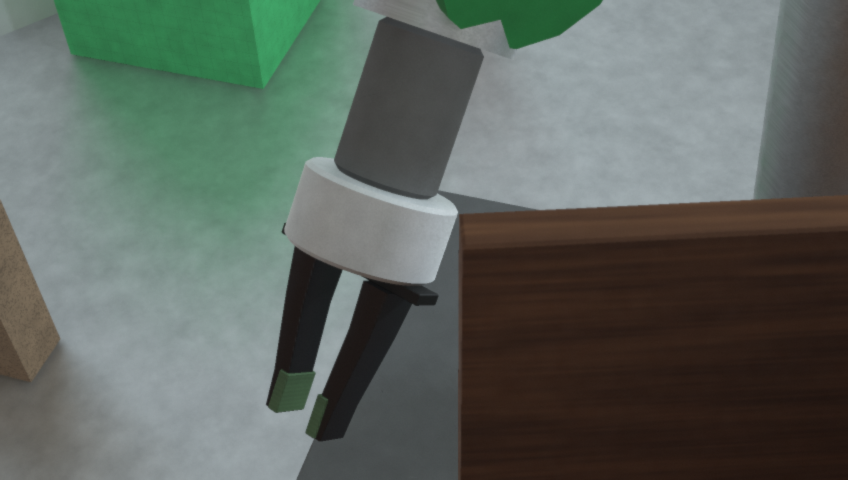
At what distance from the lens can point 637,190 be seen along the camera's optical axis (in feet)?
7.464

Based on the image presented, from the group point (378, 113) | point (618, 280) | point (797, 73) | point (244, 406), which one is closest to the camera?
point (618, 280)

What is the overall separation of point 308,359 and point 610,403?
232mm

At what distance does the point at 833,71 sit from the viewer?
523mm

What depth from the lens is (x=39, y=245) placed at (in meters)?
2.200

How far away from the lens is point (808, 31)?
519 millimetres

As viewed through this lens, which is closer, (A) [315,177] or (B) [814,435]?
(B) [814,435]

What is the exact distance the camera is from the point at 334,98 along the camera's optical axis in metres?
2.510

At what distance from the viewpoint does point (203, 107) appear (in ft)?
8.192

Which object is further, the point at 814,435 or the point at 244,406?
the point at 244,406

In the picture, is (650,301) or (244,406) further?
(244,406)

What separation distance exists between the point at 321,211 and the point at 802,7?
0.825ft

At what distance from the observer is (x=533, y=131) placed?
2414 millimetres

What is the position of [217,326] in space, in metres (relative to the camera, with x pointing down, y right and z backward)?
(0.165, -0.395, -2.042)

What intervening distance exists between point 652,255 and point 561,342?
0.044 m

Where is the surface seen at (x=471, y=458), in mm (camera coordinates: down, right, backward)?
(76, 17, -373)

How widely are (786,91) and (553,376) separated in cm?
29.1

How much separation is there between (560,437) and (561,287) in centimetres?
7.9

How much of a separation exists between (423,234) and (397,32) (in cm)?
9.3

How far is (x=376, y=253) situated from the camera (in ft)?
1.607

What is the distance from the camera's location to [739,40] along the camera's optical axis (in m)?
2.633

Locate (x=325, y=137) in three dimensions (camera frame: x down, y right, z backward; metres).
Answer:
(-0.232, -0.223, -2.414)

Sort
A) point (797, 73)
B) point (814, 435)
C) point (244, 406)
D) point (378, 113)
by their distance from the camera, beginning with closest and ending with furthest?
point (814, 435), point (378, 113), point (797, 73), point (244, 406)
